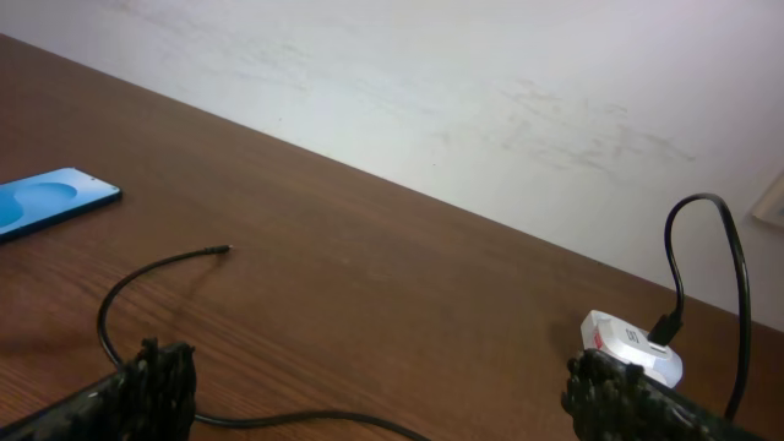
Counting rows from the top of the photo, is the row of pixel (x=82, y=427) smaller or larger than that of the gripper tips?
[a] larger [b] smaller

a

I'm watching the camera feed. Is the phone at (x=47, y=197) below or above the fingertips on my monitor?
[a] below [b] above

b

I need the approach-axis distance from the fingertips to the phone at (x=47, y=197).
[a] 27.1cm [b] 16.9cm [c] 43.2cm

a

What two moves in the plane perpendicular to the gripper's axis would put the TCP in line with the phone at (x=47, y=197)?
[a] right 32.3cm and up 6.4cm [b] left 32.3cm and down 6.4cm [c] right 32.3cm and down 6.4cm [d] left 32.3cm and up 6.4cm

b

